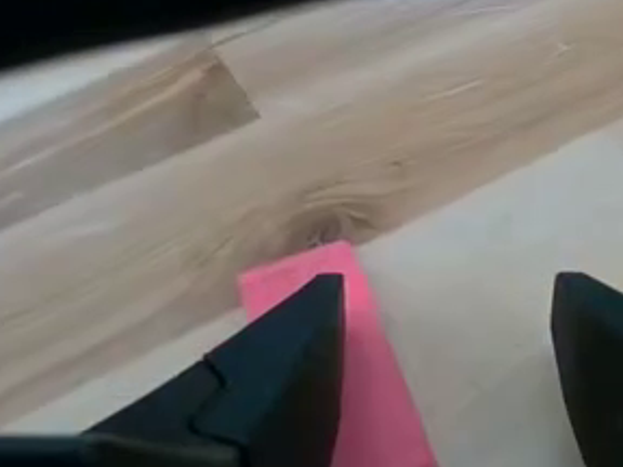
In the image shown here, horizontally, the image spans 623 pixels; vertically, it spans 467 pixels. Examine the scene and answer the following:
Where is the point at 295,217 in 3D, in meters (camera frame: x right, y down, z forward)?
(-0.003, -0.003, 0.136)

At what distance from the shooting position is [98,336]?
12.5 cm

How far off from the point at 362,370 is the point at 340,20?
98 mm

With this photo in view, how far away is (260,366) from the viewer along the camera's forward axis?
0.076 m

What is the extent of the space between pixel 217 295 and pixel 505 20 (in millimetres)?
99

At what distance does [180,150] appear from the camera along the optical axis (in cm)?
15.1

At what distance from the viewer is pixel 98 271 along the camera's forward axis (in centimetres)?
13.4

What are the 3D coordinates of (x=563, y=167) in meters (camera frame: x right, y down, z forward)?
(0.051, -0.013, 0.135)

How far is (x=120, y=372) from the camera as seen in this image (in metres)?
0.120

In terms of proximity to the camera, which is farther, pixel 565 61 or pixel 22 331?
pixel 565 61

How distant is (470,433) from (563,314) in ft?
0.077

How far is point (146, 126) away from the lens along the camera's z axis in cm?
15.8

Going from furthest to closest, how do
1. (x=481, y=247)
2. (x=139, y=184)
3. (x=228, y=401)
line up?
(x=139, y=184) > (x=481, y=247) > (x=228, y=401)

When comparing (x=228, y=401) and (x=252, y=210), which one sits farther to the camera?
(x=252, y=210)

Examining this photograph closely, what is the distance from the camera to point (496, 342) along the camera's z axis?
4.48 inches

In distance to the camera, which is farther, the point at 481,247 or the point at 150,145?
the point at 150,145

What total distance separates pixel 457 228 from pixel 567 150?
3.1 centimetres

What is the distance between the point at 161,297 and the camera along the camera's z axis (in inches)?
5.05

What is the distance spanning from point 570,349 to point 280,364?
0.044 m

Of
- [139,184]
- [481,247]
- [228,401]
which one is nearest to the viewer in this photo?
[228,401]

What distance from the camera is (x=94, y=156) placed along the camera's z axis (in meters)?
0.153

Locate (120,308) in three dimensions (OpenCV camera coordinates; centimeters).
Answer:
(-3.3, 1.3, 12.8)

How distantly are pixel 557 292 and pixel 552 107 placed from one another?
0.195 ft
